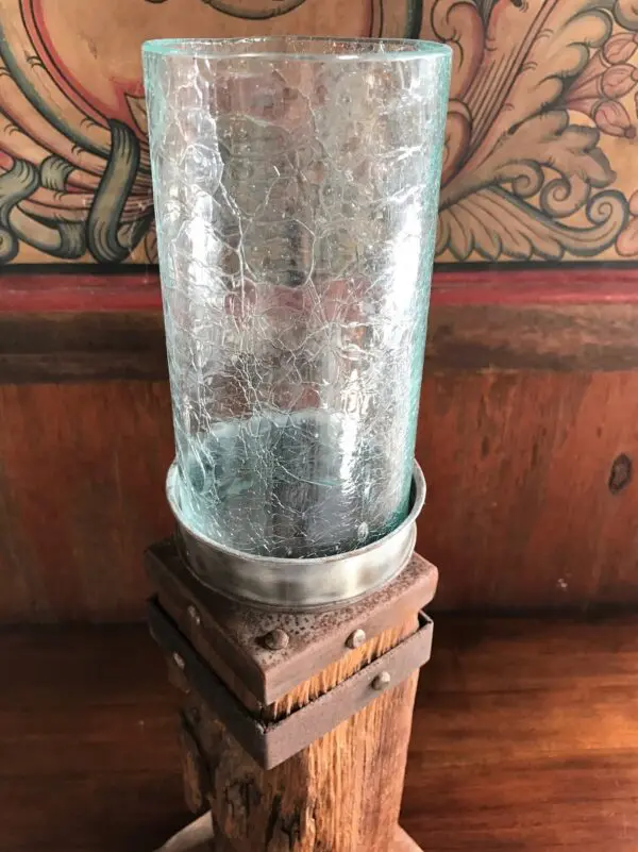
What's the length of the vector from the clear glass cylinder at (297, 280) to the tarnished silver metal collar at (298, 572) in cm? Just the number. 14.2
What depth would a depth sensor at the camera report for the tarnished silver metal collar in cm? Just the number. 57.6
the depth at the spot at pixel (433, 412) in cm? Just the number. 83.4
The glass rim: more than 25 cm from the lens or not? yes
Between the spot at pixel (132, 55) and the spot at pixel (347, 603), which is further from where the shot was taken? spot at pixel (132, 55)
